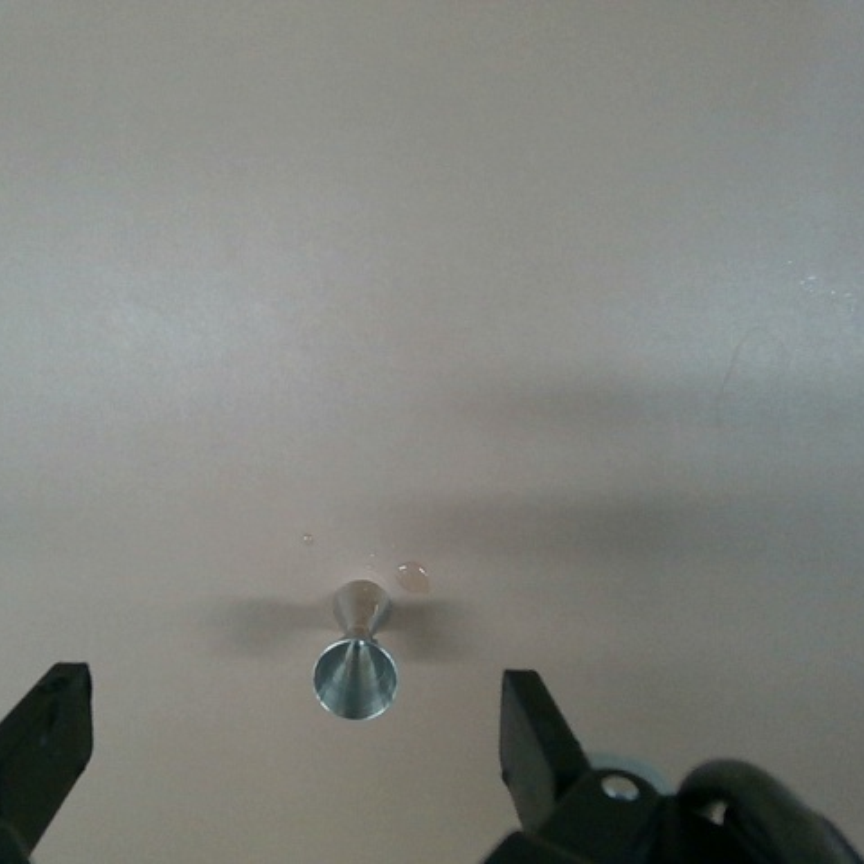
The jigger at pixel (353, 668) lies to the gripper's right.
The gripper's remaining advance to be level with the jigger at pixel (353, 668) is 232 millimetres.
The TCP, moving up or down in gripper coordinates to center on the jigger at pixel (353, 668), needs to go 91 millimetres down.
